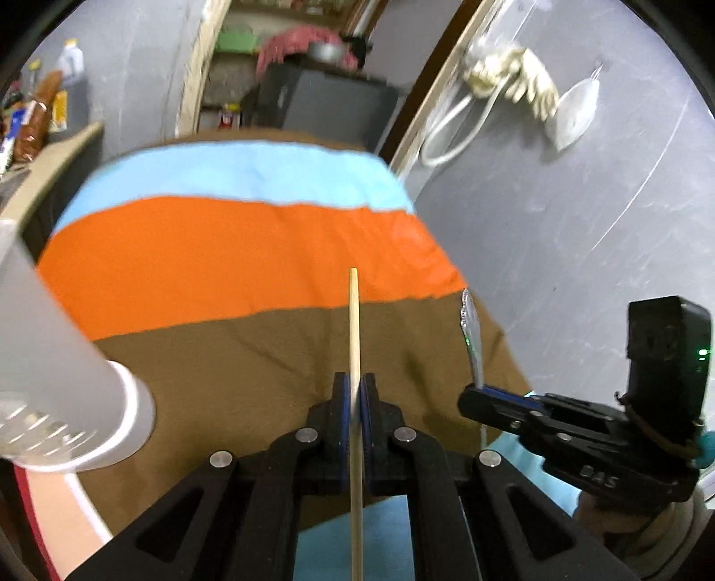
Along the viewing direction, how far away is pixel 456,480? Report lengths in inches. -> Roughly 2.4 in.
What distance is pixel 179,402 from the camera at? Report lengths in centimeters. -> Depth: 13.8 cm.
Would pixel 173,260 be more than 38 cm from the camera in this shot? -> No.
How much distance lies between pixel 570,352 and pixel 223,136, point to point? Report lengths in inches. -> They're about 36.0 in apart.
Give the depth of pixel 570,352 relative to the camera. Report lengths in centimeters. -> About 57.1 cm from the camera.
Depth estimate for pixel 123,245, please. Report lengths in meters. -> The depth is 0.174 m.
